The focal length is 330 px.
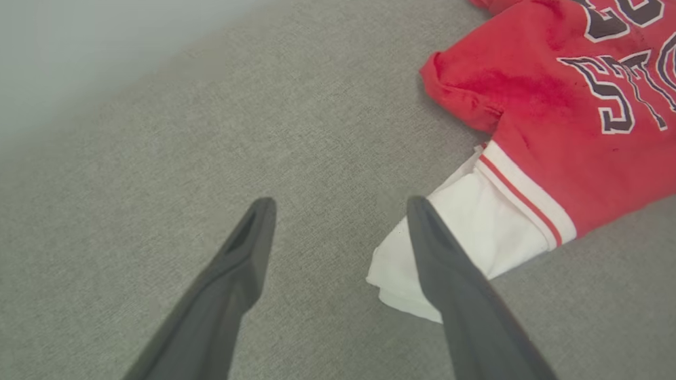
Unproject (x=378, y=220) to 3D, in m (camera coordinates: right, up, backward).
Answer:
(0.027, -0.020, -0.223)

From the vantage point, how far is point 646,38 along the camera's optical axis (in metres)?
0.228

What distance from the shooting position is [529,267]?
0.206 m

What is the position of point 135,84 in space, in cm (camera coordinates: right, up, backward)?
(-19.0, 9.9, -31.3)

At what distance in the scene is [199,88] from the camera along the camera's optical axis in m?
0.293

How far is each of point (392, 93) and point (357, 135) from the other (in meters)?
0.047

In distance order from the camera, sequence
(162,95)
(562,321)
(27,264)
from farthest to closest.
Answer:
(162,95)
(27,264)
(562,321)

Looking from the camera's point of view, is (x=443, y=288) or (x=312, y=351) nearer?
(x=443, y=288)

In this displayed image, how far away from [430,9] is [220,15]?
302mm

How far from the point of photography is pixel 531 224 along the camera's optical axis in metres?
0.190

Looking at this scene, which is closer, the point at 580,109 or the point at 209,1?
the point at 580,109

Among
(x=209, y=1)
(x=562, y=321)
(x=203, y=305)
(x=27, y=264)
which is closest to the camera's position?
(x=203, y=305)

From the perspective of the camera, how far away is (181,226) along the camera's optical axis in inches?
9.34

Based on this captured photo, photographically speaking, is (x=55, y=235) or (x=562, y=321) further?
(x=55, y=235)

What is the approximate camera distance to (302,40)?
30.1cm

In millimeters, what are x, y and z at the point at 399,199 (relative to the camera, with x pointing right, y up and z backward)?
(42, -7, -227)

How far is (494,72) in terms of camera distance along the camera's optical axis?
220 mm

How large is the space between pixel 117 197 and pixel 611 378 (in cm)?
35.4

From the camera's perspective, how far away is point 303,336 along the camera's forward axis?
0.662 ft

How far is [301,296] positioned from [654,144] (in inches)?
9.81

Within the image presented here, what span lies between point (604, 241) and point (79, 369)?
0.347 metres

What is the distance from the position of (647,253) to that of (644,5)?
0.191 m

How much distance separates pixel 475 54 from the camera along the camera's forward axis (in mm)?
231
